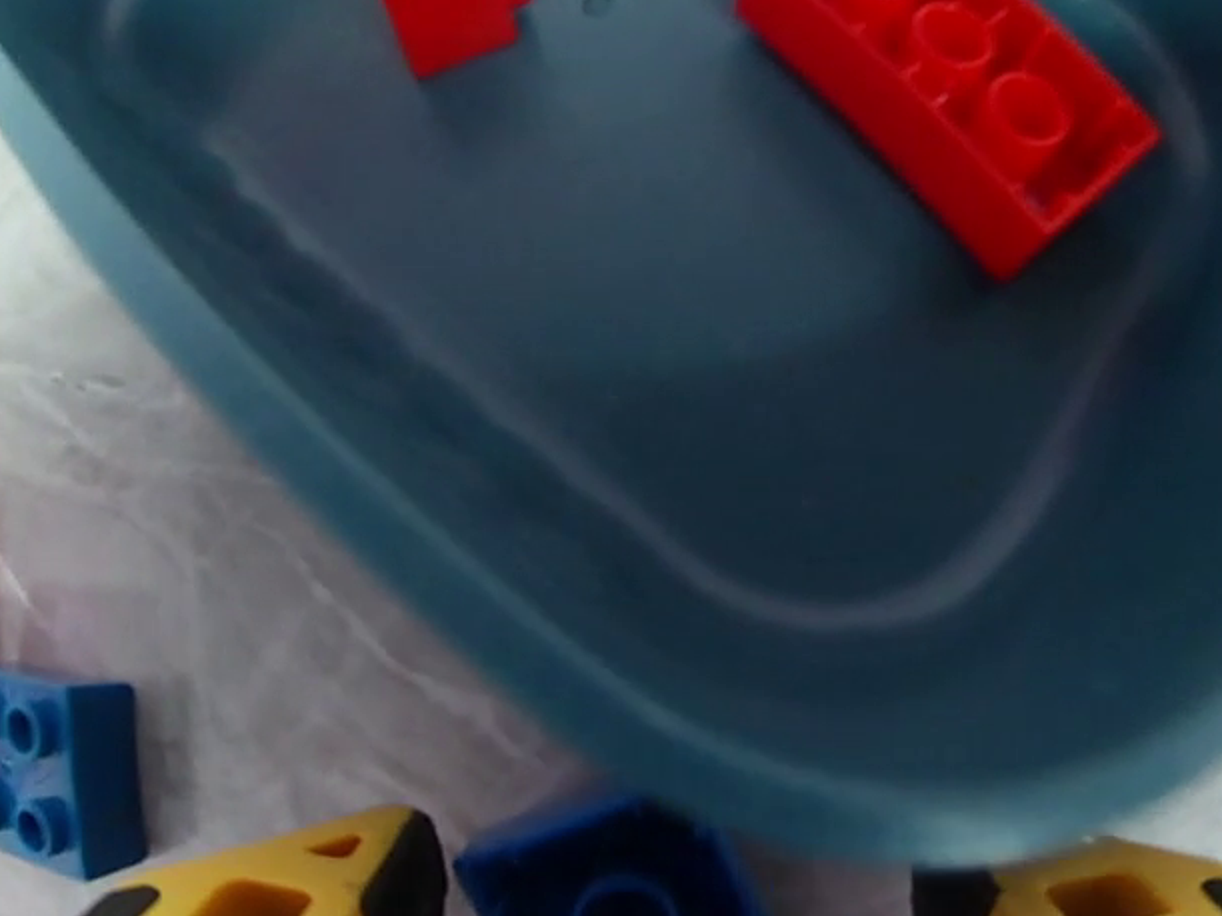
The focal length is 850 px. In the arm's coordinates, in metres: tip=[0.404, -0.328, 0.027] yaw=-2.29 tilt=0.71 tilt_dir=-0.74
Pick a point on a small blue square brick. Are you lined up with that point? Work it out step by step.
Small blue square brick: pixel (37, 765)
Where the gripper would land, going straight down: (701, 843)
Offset right in the image ≈ -0.102 m
Offset up in the image ≈ -0.003 m
Image right, in the arm's axes = (cos(yaw), sin(yaw)) = (cos(-2.29), sin(-2.29)) = (-0.659, -0.752)
Image up, in the arm's axes = (-sin(yaw), cos(yaw)) = (0.752, -0.659)
Move = offset right × image right + offset up × image up = -0.102 × (-0.659, -0.752) + (-0.003) × (0.752, -0.659) = (0.065, 0.079) m
New position = tip + move = (0.404, -0.328) + (0.065, 0.079) = (0.469, -0.249) m
Length of the move = √(0.065² + 0.079²) = 0.102 m
Lined up (within 0.02 m)? 0.102 ≥ 0.02, so no
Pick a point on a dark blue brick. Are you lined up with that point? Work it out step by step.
Dark blue brick: pixel (617, 915)
Where the gripper would land, going straight down: (701, 843)
Offset right in the image ≈ -0.011 m
Offset up in the image ≈ -0.011 m
Image right, in the arm's axes = (cos(yaw), sin(yaw)) = (cos(-2.29), sin(-2.29)) = (-0.659, -0.752)
Image up, in the arm's axes = (-sin(yaw), cos(yaw)) = (0.752, -0.659)
Move = offset right × image right + offset up × image up = -0.011 × (-0.659, -0.752) + (-0.011) × (0.752, -0.659) = (-0.001, 0.016) m
New position = tip + move = (0.404, -0.328) + (-0.001, 0.016) = (0.403, -0.312) m
Length of the move = √((-0.001)² + 0.016²) = 0.016 m
Lined up (within 0.02 m)? 0.016 < 0.02, so yes
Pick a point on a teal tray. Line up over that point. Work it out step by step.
Teal tray: pixel (507, 605)
Where the gripper would land, going straight down: (701, 843)
Offset right in the image ≈ -0.015 m
Offset up in the image ≈ 0.028 m
Image right, in the arm's axes = (cos(yaw), sin(yaw)) = (cos(-2.29), sin(-2.29)) = (-0.659, -0.752)
Image up, in the arm's axes = (-sin(yaw), cos(yaw)) = (0.752, -0.659)
Move = offset right × image right + offset up × image up = -0.015 × (-0.659, -0.752) + 0.028 × (0.752, -0.659) = (0.031, -0.007) m
New position = tip + move = (0.404, -0.328) + (0.031, -0.007) = (0.435, -0.335) m
Length of the move = √(0.031² + (-0.007)²) = 0.032 m
Already lined up (within 0.02 m)? 0.032 ≥ 0.02, so no
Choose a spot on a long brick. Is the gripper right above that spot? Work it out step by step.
Long brick: pixel (947, 75)
Where the gripper would land, going straight down: (701, 843)
Offset right in the image ≈ 0.036 m
Offset up in the image ≈ 0.102 m
Image right, in the arm's axes = (cos(yaw), sin(yaw)) = (cos(-2.29), sin(-2.29)) = (-0.659, -0.752)
Image up, in the arm's axes = (-sin(yaw), cos(yaw)) = (0.752, -0.659)
Move = offset right × image right + offset up × image up = 0.036 × (-0.659, -0.752) + 0.102 × (0.752, -0.659) = (0.053, -0.094) m
New position = tip + move = (0.404, -0.328) + (0.053, -0.094) = (0.457, -0.422) m
Length of the move = √(0.053² + (-0.094)²) = 0.108 m
Lined up (within 0.02 m)? 0.108 ≥ 0.02, so no
